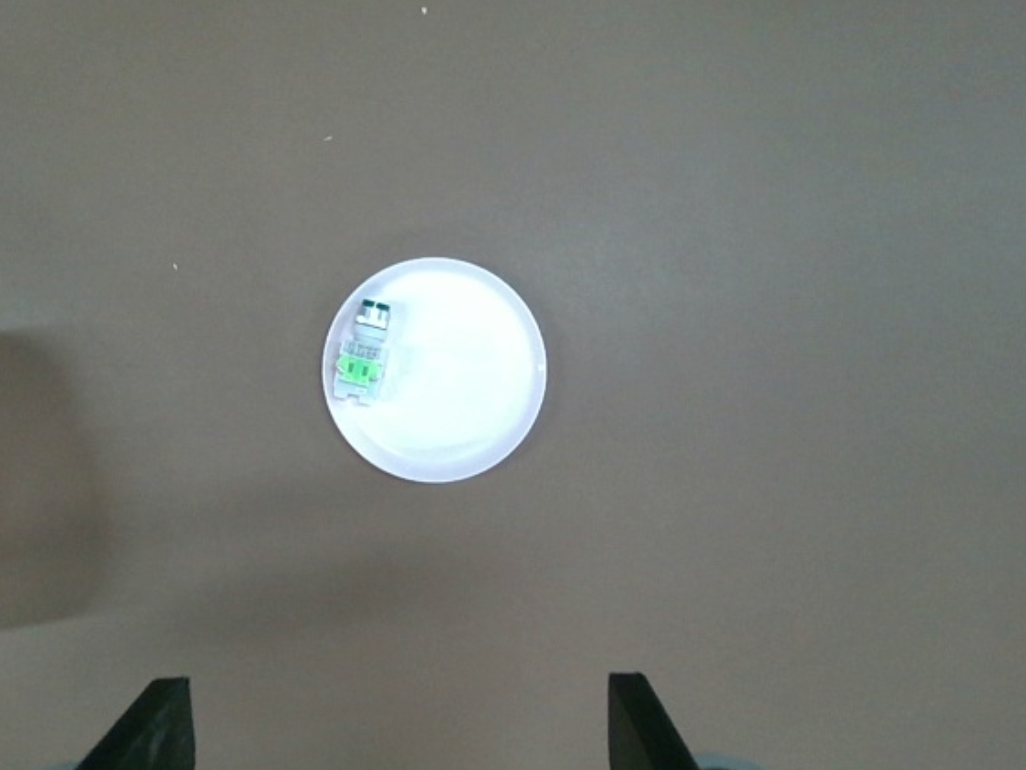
I'm curious how wide the pink plate is. I need it in meters. 0.185 m
I'd like the distance from the camera to the pink plate. I need it in meters. 0.595 m
